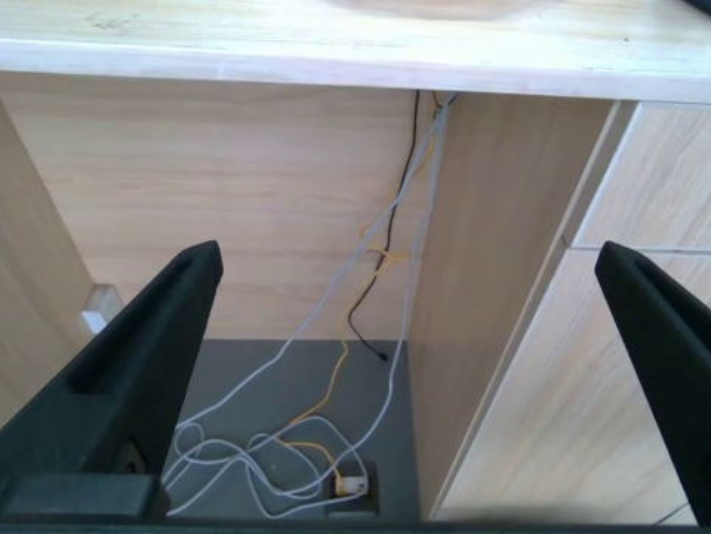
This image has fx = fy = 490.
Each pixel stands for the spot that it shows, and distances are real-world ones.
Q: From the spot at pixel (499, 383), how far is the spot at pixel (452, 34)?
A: about 366 mm
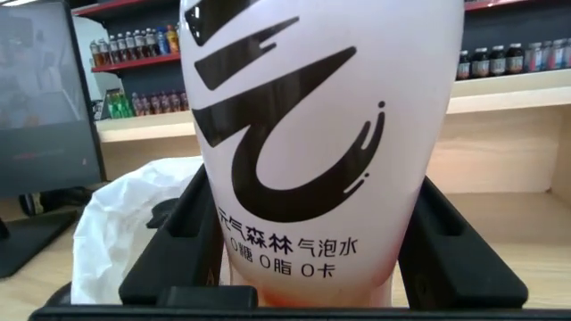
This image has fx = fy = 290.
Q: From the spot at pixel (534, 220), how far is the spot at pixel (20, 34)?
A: about 813 mm
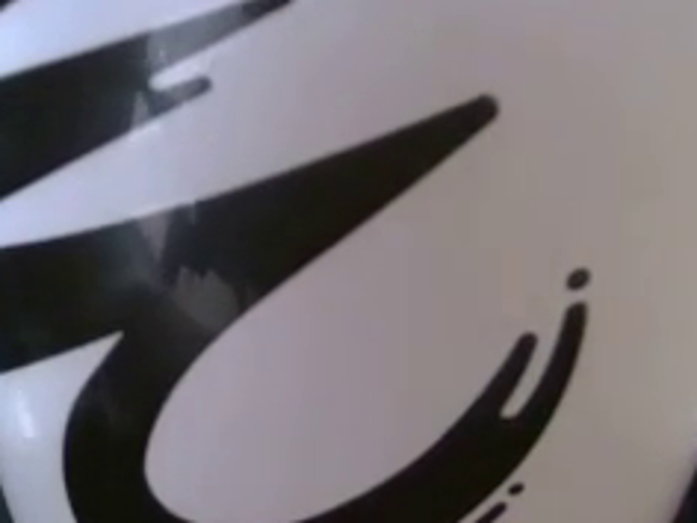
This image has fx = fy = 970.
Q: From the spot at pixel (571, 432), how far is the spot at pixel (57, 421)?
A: about 36 mm
